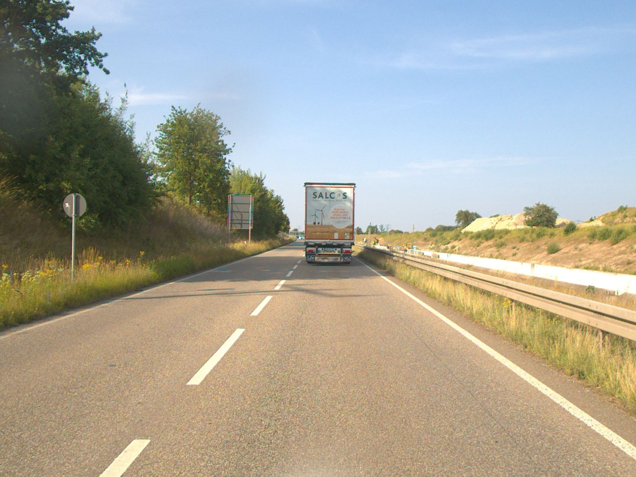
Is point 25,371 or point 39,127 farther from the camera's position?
point 39,127

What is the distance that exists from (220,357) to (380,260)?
25448 millimetres

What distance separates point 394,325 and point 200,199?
64.9 metres

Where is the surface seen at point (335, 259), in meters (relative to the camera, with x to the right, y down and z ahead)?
(0.88, 0.99, 32.91)

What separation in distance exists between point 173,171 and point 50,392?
208 feet

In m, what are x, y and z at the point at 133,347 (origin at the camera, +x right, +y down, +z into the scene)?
(-2.55, 1.44, 9.26)

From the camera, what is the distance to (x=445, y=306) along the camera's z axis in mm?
14330

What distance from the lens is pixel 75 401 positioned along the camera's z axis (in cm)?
624

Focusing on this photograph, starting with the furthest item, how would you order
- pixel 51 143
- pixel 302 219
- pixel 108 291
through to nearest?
pixel 302 219, pixel 51 143, pixel 108 291

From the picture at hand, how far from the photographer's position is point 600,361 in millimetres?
7027

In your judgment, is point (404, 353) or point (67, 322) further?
point (67, 322)

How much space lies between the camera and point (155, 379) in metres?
7.17

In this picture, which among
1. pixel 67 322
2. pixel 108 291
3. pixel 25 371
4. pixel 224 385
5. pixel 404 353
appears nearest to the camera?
pixel 224 385

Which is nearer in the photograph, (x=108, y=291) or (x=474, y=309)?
(x=474, y=309)

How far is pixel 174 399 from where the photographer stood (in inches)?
249

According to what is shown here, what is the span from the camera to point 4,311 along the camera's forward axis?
1167 centimetres

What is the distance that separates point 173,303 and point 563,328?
932 centimetres

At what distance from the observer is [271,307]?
46.7 ft

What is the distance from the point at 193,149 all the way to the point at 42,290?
5618 centimetres

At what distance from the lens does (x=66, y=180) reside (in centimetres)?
2674

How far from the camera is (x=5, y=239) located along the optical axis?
830 inches

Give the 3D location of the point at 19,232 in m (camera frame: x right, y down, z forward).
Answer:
(-10.15, -0.19, 22.82)

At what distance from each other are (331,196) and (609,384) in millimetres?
26709
